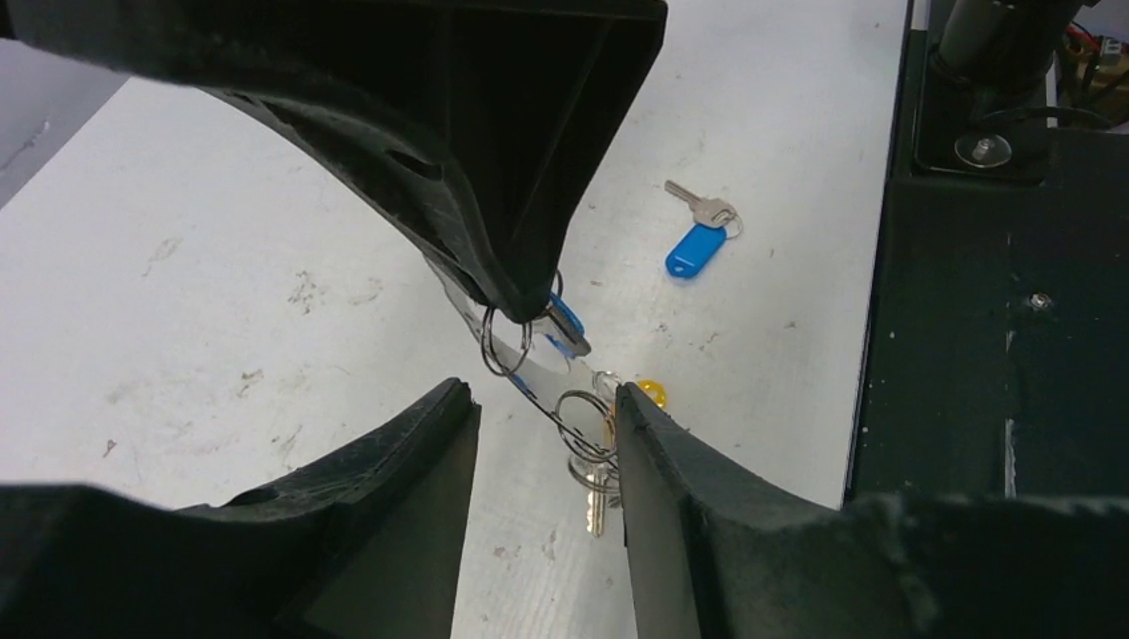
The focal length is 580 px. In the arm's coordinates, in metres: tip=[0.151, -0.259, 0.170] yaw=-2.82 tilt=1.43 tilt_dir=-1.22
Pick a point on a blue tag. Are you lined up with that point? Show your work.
Blue tag: pixel (703, 240)
Where the gripper would land if it went straight down: (541, 391)
Error right in the image ≈ 0.066 m
Error up in the image ≈ 0.169 m
Image right, in the arm's axes = (cos(yaw), sin(yaw)) = (cos(-2.82), sin(-2.82)) = (-0.949, -0.316)
Image up, in the arm's axes = (-sin(yaw), cos(yaw)) = (0.316, -0.949)
Move = error right × image right + error up × image up = 0.066 × (-0.949, -0.316) + 0.169 × (0.316, -0.949) = (-0.009, -0.181) m
Goal = tip + move = (0.151, -0.259) + (-0.009, -0.181) = (0.142, -0.440) m
Length of the move = √((-0.009)² + (-0.181)²) = 0.181 m
Lined up (within 0.02 m)? 0.181 ≥ 0.02, so no
